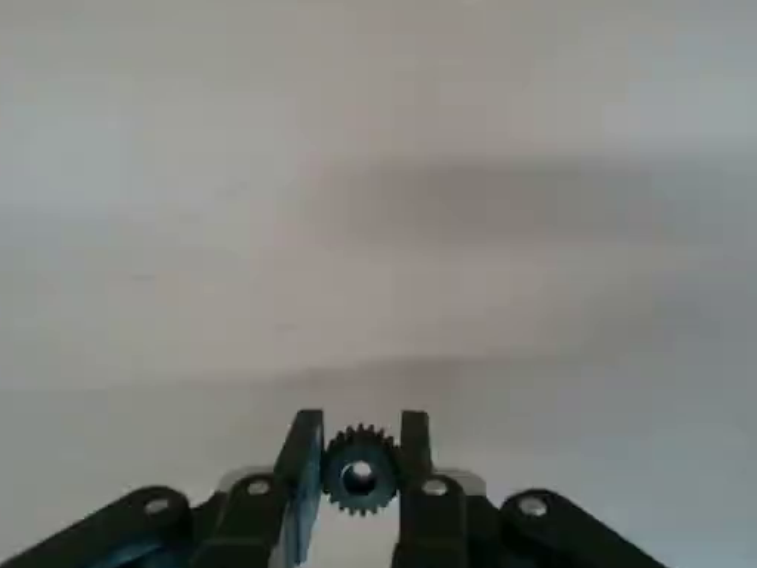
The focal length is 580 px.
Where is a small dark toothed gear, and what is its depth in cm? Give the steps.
Location: (360, 472)
Opposite edges: (359, 425), (359, 514)
Size in the image = 514 - 425 = 89 px
Physical size ≈ 2.3 cm
Depth = focal length * physical size / size in the image = 580 * 2.3 / 89 = 15.0 cm
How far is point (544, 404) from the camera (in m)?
0.221
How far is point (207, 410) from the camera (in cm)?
21.8
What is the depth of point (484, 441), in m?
0.223
